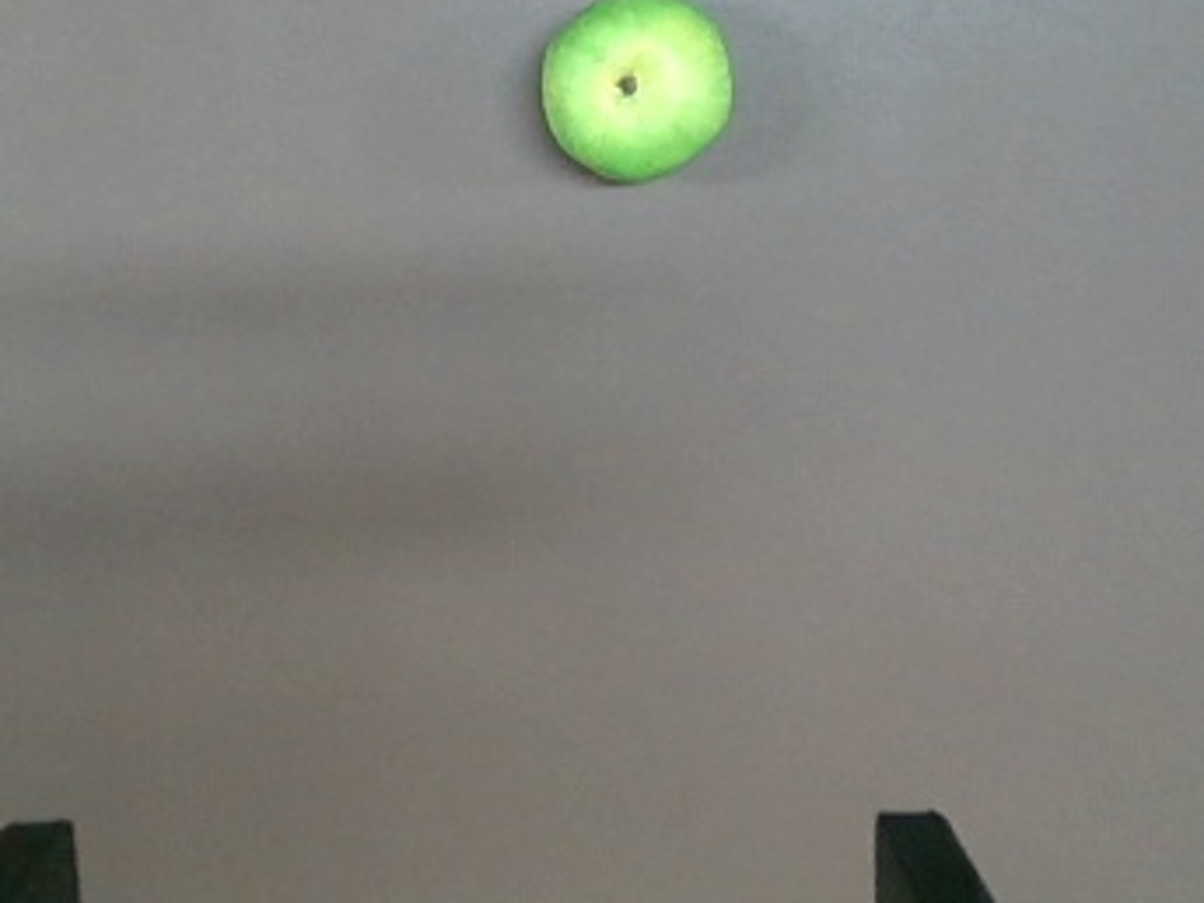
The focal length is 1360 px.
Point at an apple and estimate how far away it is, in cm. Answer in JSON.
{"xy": [635, 71], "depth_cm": 53.2}
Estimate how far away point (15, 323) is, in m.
0.62
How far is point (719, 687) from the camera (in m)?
0.65
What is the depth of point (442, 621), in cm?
64.9
